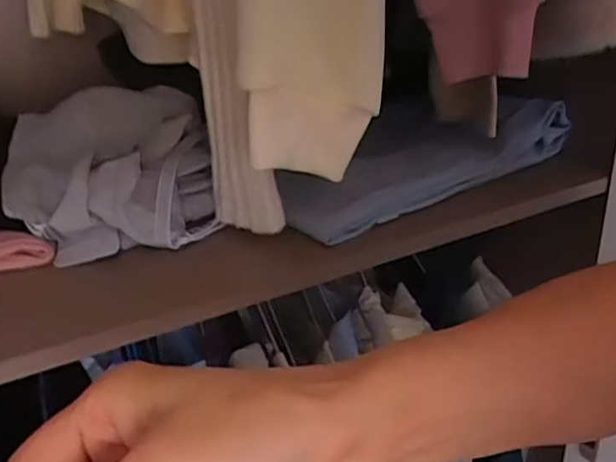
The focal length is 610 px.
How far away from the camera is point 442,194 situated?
1.797 feet

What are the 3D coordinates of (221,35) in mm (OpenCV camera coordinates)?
(-64, -144, 458)

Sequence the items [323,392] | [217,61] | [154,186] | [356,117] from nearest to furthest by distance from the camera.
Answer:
[323,392] → [356,117] → [217,61] → [154,186]

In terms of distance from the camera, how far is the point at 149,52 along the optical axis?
68.5cm

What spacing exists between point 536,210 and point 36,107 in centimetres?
82.8

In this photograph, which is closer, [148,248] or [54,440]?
[54,440]

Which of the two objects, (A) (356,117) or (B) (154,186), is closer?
(A) (356,117)

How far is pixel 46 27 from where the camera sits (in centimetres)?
71.8

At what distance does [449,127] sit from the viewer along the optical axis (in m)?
0.632

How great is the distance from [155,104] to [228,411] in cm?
51.3

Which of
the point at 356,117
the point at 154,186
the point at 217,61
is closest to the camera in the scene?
the point at 356,117

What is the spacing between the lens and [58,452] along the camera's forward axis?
205mm

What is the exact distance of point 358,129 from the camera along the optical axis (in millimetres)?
432

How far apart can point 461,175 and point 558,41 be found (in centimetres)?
14.0

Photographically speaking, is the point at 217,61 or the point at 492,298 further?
the point at 492,298

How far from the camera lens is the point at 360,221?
508mm

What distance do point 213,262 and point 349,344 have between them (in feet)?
0.911

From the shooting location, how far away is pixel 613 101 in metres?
0.558

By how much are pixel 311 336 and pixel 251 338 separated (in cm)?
8.3

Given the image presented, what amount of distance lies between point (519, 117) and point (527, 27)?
0.096 meters

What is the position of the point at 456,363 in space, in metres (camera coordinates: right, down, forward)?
(0.057, 0.051, 0.232)

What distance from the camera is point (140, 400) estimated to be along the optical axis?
204mm

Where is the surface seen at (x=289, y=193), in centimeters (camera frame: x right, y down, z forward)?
(-1.5, -3.1, 50.0)
